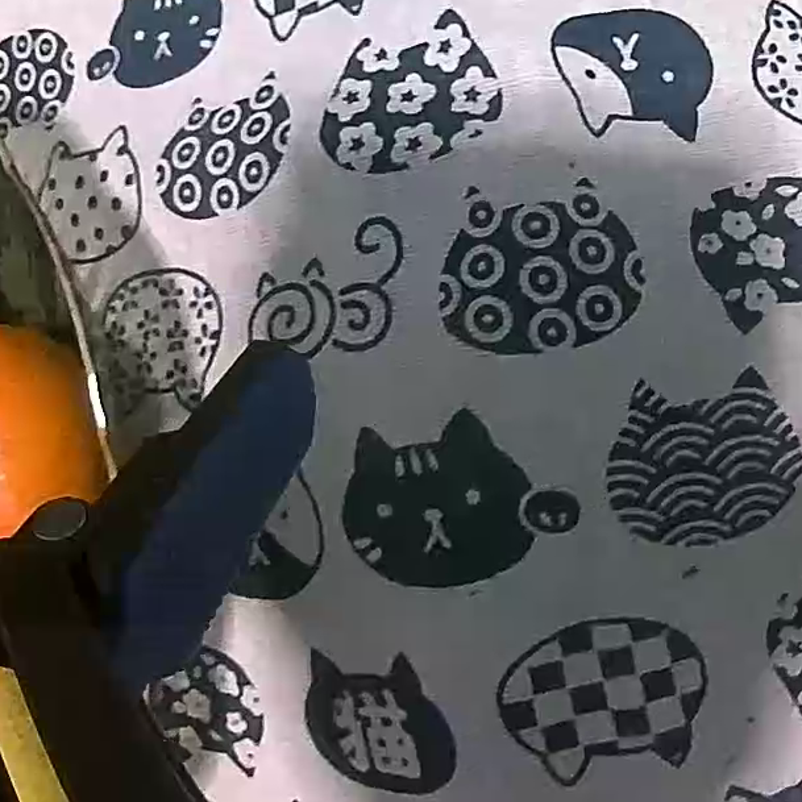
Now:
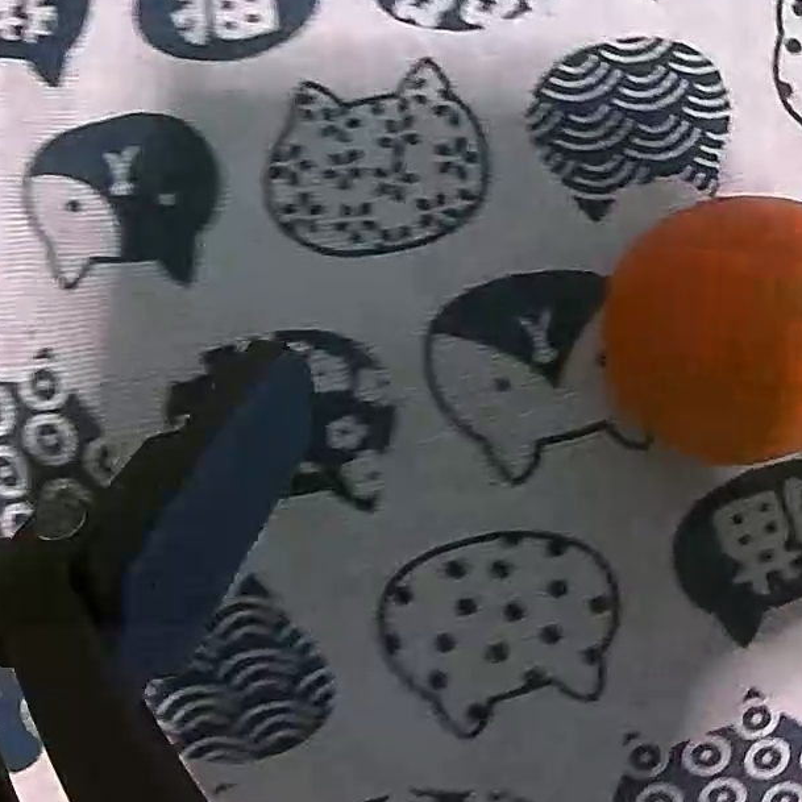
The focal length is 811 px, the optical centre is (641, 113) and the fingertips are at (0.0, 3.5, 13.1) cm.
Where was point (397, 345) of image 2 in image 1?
out of view
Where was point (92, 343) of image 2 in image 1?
[618, 179]
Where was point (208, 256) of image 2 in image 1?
[708, 120]
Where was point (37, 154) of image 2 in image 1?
[554, 30]
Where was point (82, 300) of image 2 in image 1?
[606, 146]
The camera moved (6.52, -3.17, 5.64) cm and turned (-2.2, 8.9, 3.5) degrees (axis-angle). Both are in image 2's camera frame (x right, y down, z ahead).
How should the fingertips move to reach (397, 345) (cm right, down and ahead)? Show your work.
Same point in image 1: out of view, so can't triangulate
Estimated depth ≈ 13.3 cm
Right of the camera ≈ -4.3 cm
Down from the camera ≈ 4.1 cm
Offset = (right, down, depth) - fingertips = (-4.3, 4.1, 13.3) - (0.0, 3.5, 13.1) = (-4.3, 0.6, 0.2) cm
Is that point where the fingertips would close? maybe
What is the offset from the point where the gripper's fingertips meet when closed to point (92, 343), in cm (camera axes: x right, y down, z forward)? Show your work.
Same point in image 1: (618, 179)
Lens distortion: too large to triangulate
Estimated depth ≈ 11.3 cm
Right of the camera ≈ -9.5 cm
Down from the camera ≈ 4.0 cm
Offset = (right, down, depth) - fingertips = (-9.5, 4.0, 11.3) - (0.0, 3.5, 13.1) = (-9.5, 0.5, -1.8) cm
Is that point where the fingertips would close? no
